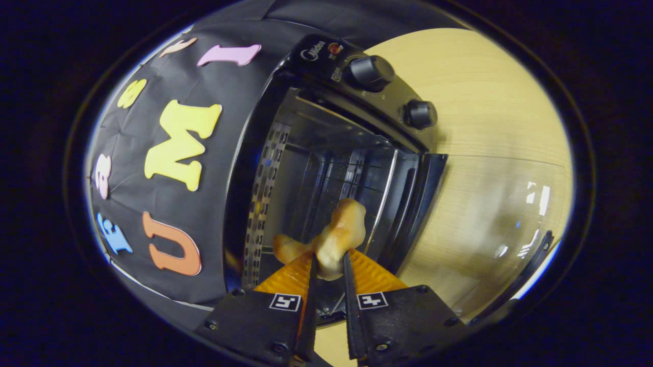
Query: What's the z-distance of point (392, 140) from the camera (millimetres)?
Result: 150
Query: Which is the closer of the two, point (391, 204) or point (375, 68)?
Result: point (375, 68)
Query: Out of point (423, 193) and point (296, 112), which one is the farther away?
Result: point (423, 193)
Query: From the camera, how far is point (413, 113) (millimetres)?
Result: 133
Query: the depth at point (437, 197) (millimetres)?
Result: 174
Query: How much is the distance from point (392, 140) to point (391, 204) (millimetres)?
Result: 85
Query: Not the pixel distance, the real one: how far is point (437, 197) from point (413, 113) (millimetres)?
Result: 119
